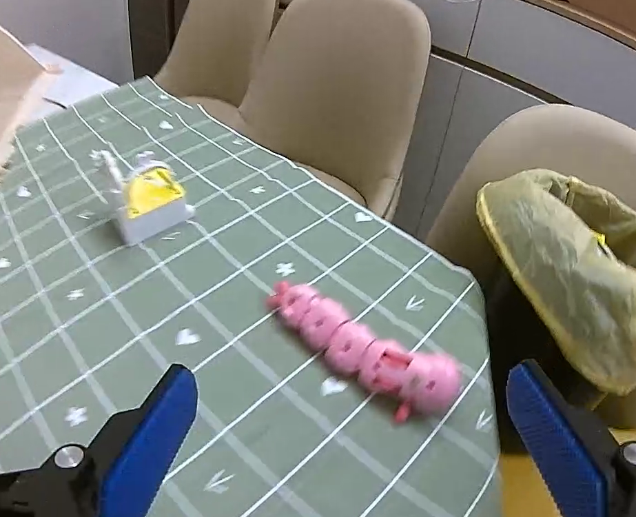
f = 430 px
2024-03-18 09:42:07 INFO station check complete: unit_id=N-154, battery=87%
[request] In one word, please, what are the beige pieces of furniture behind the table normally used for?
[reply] Sitting
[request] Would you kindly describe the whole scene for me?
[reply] A table with a green and white checked cover holds a pink segmented toy and a small white and yellow object. Beige chairs stand around it in front of grey panels, and a bin with a yellowish liner is on the right. Two blue gripper pads show at the bottom of the picture.
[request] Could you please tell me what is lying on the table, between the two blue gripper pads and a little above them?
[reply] It is a pink, segmented toy that looks like a caterpillar.
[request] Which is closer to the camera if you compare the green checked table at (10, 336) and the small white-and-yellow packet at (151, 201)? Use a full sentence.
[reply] Between the green checked table at (10, 336) and the small white-and-yellow packet at (151, 201), the one that comes first in depth is the green checked table.
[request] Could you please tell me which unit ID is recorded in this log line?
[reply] The unit ID is N-154.
